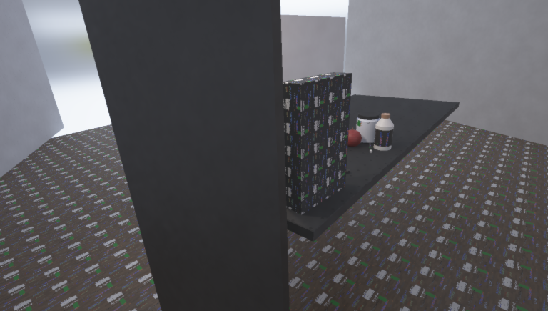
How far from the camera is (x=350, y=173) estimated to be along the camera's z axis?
0.899 metres

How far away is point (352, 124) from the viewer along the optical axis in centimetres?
140.2

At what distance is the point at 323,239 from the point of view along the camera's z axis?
1.721m

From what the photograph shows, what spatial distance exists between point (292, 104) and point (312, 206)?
0.266 m

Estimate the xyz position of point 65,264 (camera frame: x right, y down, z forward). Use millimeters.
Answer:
(-1202, 626, 1591)

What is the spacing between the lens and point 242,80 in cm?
45.4

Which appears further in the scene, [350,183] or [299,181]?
[350,183]

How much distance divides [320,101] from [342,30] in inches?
64.39

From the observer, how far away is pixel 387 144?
1058 millimetres

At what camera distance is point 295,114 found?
2.009 feet

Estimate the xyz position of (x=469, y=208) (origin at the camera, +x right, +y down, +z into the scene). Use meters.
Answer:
(1.328, 0.359, 1.971)

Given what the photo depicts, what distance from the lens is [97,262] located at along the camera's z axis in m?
1.594

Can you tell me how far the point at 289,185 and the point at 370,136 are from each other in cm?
56.9

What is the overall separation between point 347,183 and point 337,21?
1512 millimetres

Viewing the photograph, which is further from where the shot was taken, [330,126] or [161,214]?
[161,214]

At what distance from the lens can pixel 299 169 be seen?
2.141 feet
